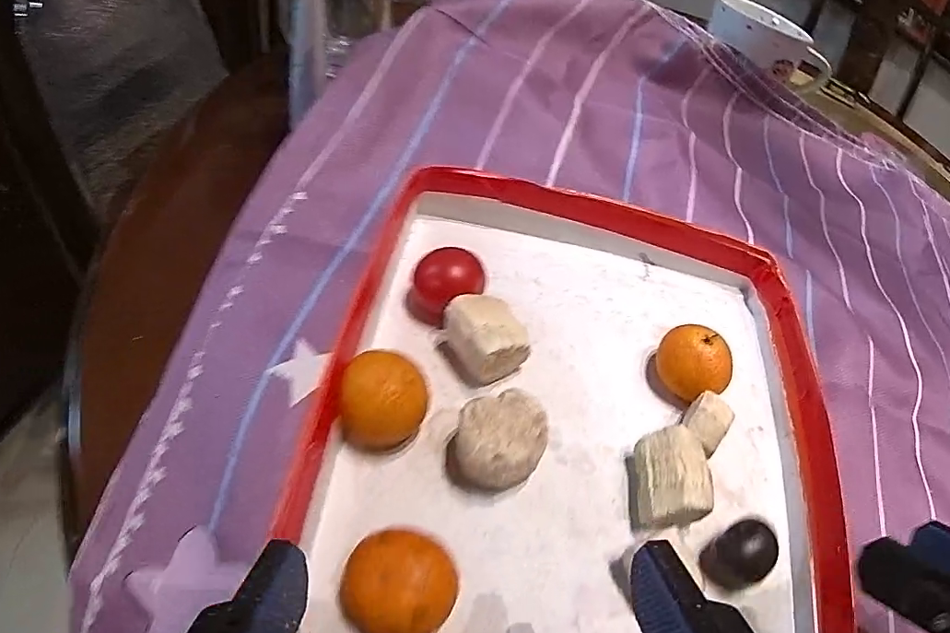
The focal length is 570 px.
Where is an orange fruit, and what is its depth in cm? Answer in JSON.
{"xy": [398, 583], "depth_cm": 15.8}
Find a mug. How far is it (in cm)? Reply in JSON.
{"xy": [761, 34], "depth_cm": 37.0}
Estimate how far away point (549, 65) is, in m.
0.347
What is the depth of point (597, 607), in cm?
18.8
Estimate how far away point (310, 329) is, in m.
0.240
